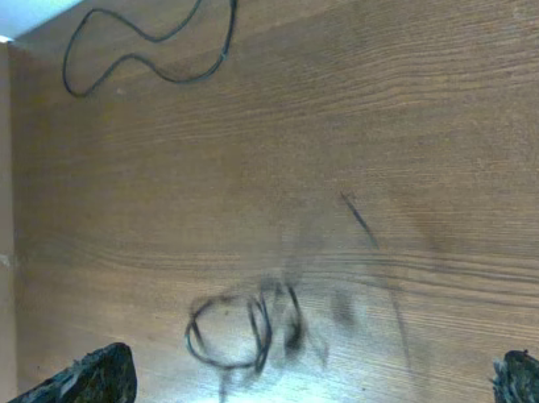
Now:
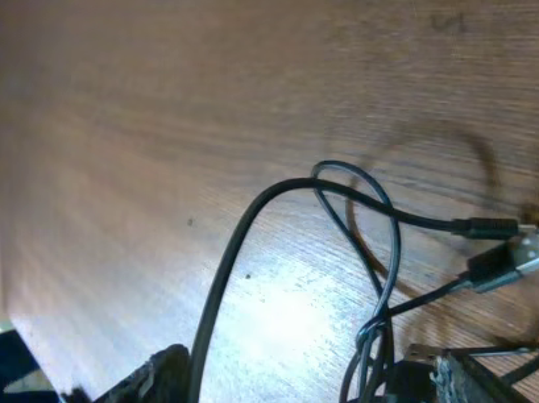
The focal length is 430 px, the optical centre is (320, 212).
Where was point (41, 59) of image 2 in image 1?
[79, 231]
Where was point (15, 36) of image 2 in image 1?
[49, 217]
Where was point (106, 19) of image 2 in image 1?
[145, 201]
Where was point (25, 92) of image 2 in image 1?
[60, 256]
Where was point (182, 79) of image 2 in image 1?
[210, 231]
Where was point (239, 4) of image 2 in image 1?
[244, 191]
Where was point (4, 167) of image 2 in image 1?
[28, 319]
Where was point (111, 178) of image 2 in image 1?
[154, 301]
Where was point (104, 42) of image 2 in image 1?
[144, 215]
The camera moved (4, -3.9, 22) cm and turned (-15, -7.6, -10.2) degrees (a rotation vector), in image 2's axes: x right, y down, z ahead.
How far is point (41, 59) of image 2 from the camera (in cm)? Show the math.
In image 1: (79, 231)
Lens distortion: small
With the camera's turn undone = (79, 231) rotated by (15, 7.6, 10.2) degrees = (153, 82)
Disparity in x = 153 - 41 = 112 px
Pixels from centre = 153 - 320 = -167 px
Depth = (focal length * move right - pixels from centre * move ahead) / disparity = (430 * 4 - (-167) * 22) / 112 = (1720 - (-3674)) / 112 = 5394 / 112 = 48.2 cm
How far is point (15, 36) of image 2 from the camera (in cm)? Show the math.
In image 1: (49, 217)
Lens distortion: small
With the camera's turn undone = (49, 217) rotated by (15, 7.6, 10.2) degrees = (126, 64)
Disparity in x = 126 - 15 = 111 px
Pixels from centre = 126 - 320 = -194 px
Depth = (focal length * move right - pixels from centre * move ahead) / disparity = (430 * 4 - (-194) * 22) / 111 = (1720 - (-4268)) / 111 = 5988 / 111 = 53.9 cm
